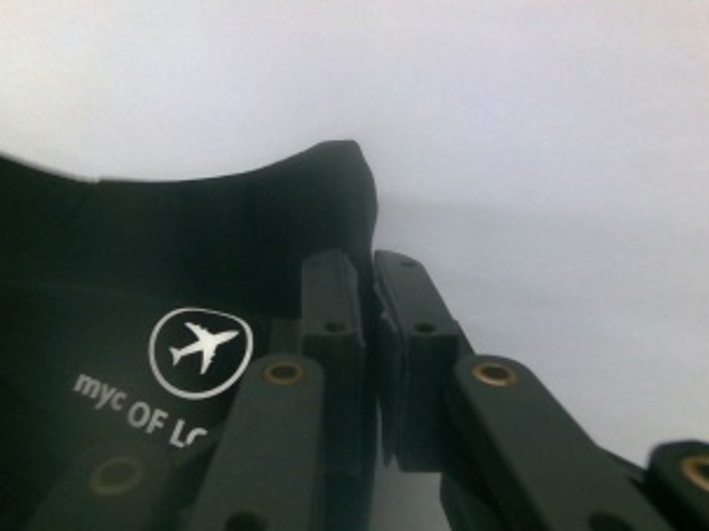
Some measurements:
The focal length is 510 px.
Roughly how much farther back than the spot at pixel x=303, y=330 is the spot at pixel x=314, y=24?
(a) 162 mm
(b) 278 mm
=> (a) 162 mm
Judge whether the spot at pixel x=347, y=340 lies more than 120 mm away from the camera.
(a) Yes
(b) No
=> (b) No
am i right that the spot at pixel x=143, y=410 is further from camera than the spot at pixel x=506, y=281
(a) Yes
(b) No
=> (b) No
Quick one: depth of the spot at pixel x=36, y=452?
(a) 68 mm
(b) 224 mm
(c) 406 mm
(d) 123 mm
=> (d) 123 mm
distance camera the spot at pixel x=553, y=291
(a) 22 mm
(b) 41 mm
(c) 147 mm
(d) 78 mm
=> (c) 147 mm
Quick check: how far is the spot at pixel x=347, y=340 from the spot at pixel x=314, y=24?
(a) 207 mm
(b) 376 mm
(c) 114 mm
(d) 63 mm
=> (a) 207 mm
